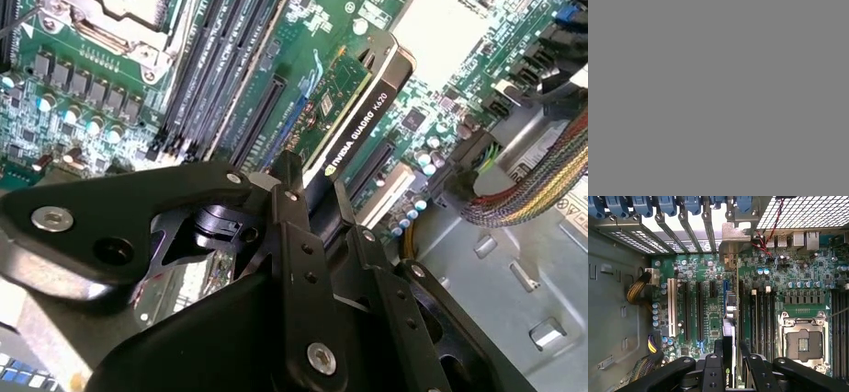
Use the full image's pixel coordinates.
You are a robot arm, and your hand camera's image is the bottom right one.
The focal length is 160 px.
Question: Now determine: the point at (x=614, y=336) or the empty processor socket near (x=802, y=341), which is farther from the camera?
(A) the empty processor socket near (x=802, y=341)
(B) the point at (x=614, y=336)
Answer: (A)

Question: How far away from the viewer does the gpu near (x=729, y=328) sit?
(A) 29 cm
(B) 16 cm
Answer: (B)

Question: If I'm looking through this camera, how far away is the point at (x=692, y=245)?
(A) 10 cm
(B) 14 cm
(C) 21 cm
(D) 31 cm
Answer: (C)

Question: What's the spatial distance between the gpu near (x=729, y=328) and the empty processor socket near (x=802, y=341)?
(A) 32 cm
(B) 67 cm
(C) 15 cm
Answer: (C)

Question: Check whether the distance from the camera to the point at (x=813, y=223) is below 9.7 cm.
(A) No
(B) Yes
Answer: (A)

